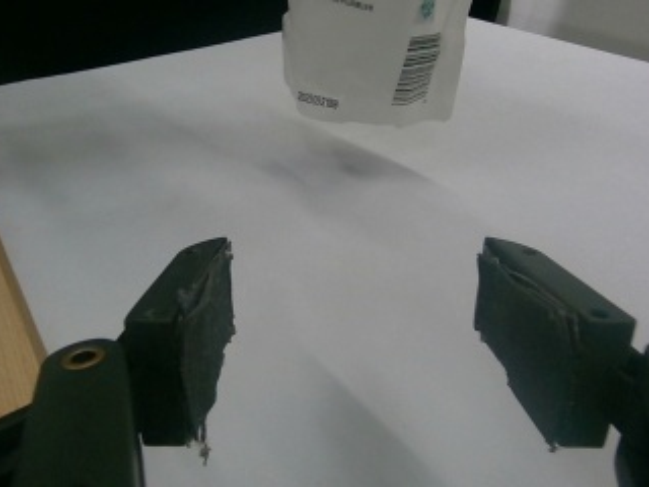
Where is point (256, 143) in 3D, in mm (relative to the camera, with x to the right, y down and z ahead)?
(-41, -60, 263)

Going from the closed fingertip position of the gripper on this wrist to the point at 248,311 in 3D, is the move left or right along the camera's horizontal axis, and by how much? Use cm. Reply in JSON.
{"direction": "left", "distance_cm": 3.6}

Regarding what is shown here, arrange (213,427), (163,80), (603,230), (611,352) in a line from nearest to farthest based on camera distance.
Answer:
(611,352) → (213,427) → (603,230) → (163,80)

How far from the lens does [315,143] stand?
26.5cm

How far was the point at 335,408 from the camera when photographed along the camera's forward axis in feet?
0.459

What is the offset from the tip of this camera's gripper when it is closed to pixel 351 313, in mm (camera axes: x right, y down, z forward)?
(3, 20, 56)

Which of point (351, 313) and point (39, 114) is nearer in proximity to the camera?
point (351, 313)

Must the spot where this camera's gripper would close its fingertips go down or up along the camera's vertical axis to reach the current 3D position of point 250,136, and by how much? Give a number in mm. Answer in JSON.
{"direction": "up", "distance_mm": 71}

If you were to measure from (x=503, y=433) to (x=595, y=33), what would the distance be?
1.751 m

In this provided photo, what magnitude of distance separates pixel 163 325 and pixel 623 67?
443 mm

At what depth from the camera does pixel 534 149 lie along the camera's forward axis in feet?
0.874

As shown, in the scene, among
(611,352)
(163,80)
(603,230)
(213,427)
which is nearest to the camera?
(611,352)

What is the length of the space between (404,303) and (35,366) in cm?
13.6

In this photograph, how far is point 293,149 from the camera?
0.259m

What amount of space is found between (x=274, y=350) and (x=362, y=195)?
3.97 inches

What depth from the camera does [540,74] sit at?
1.174ft

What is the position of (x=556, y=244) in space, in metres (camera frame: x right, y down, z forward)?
(0.105, 0.000, 0.200)

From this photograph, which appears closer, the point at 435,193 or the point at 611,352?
the point at 611,352

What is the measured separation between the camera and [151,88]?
317 millimetres

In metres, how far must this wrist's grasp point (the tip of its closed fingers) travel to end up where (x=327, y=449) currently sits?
0.058

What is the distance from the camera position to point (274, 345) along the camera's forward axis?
0.157 metres

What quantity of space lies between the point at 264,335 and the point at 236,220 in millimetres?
69

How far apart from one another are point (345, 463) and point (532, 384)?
7.0 centimetres

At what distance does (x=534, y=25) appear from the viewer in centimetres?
158.1

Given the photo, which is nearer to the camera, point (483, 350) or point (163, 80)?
point (483, 350)

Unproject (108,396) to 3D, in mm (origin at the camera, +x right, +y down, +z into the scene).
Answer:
(-29, 20, 58)

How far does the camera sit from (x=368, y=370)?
0.150 meters
